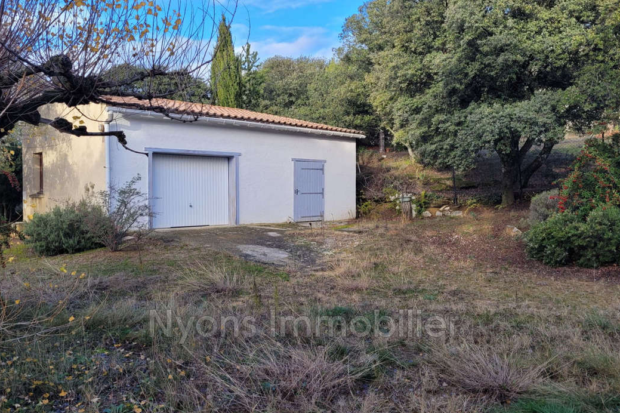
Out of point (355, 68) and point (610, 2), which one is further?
point (355, 68)

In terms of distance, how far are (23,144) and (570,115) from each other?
15.0 m

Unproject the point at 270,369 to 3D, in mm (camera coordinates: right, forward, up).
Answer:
(-268, 2937, -1092)

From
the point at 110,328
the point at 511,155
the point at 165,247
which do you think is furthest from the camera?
the point at 511,155

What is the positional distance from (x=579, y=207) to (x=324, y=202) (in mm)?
7505

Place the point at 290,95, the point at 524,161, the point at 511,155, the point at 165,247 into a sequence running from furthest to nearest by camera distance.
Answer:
the point at 290,95, the point at 524,161, the point at 511,155, the point at 165,247

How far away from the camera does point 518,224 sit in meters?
9.62

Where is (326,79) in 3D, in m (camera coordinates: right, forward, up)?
(0.80, 20.82, 6.09)

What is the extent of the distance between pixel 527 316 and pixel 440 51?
27.3ft

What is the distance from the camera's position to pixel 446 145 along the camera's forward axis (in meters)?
10.8

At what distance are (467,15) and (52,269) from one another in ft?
30.8

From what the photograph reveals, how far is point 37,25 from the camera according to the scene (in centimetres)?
337

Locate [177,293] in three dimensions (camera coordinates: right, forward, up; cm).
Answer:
(-150, 494, -98)

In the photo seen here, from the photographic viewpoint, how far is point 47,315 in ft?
12.1

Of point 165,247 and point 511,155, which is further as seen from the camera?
point 511,155

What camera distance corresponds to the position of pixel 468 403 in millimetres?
2724

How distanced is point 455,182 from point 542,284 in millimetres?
8087

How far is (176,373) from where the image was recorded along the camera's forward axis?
117 inches

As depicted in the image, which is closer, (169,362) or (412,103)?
(169,362)

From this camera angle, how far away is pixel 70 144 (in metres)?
10.8

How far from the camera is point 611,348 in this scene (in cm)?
332

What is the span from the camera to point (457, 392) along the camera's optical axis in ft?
9.40

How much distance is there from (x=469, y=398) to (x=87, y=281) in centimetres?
428
